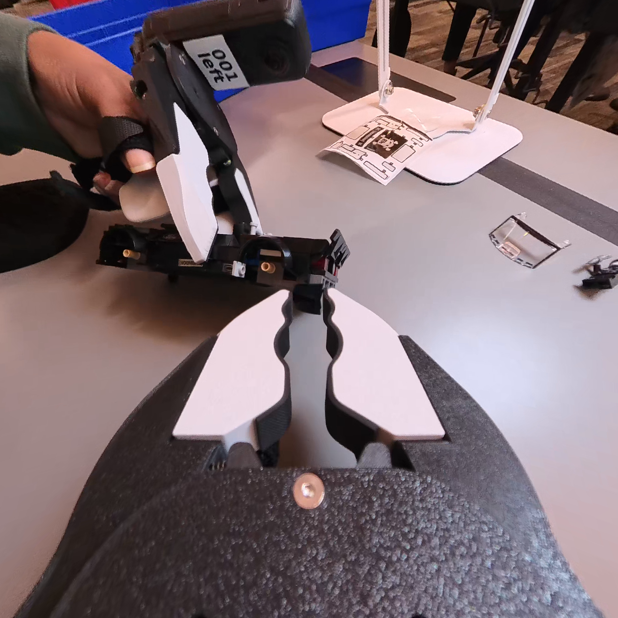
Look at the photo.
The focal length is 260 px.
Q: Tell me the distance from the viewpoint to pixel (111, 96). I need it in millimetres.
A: Close to 151 millimetres.
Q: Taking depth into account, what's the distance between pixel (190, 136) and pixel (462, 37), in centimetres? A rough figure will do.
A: Looks like 246 centimetres.
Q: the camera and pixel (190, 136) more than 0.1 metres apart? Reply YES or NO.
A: YES.
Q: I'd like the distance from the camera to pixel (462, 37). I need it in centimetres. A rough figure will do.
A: The camera is 166 centimetres from pixel (462, 37).
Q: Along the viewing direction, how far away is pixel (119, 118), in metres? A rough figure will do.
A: Estimated at 0.14 metres.
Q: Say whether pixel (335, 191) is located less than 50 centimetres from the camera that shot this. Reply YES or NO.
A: YES.
